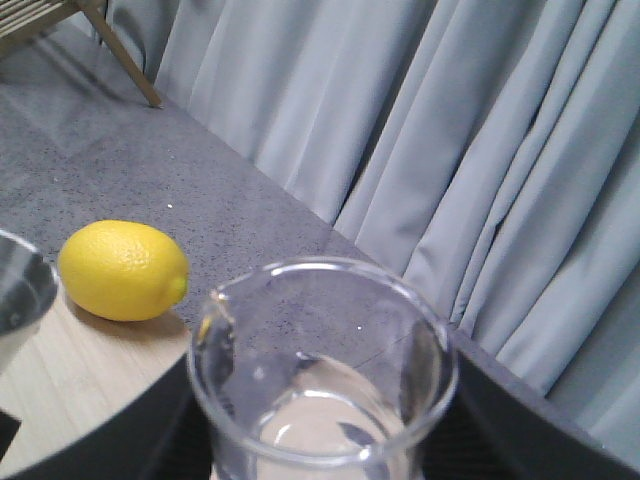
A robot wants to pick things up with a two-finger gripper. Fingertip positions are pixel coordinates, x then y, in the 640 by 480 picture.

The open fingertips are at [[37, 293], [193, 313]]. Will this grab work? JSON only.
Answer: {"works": false, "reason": "slips"}

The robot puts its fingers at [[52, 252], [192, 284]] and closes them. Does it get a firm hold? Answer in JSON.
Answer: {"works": true}

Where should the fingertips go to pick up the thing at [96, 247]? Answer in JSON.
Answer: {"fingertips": [[47, 260], [191, 283]]}

